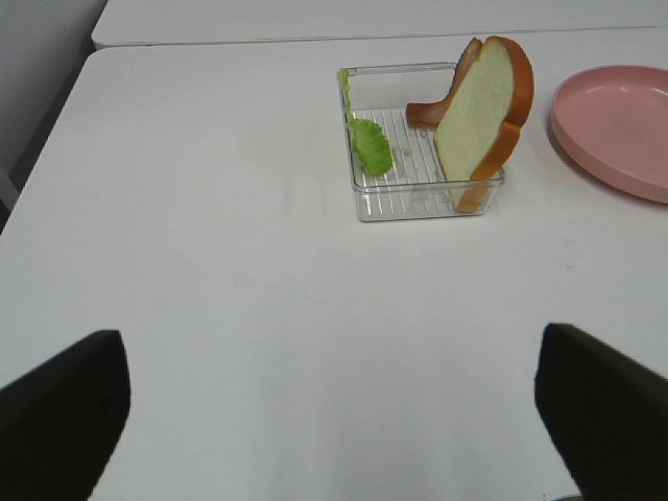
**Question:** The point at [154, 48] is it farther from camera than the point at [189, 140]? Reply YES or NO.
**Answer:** YES

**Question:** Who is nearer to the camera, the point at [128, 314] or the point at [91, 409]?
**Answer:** The point at [91, 409]

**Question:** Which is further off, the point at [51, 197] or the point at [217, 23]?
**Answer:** The point at [217, 23]

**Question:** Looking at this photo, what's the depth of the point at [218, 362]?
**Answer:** ~38.5 cm

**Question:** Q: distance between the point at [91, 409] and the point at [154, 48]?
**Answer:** ~67.2 cm

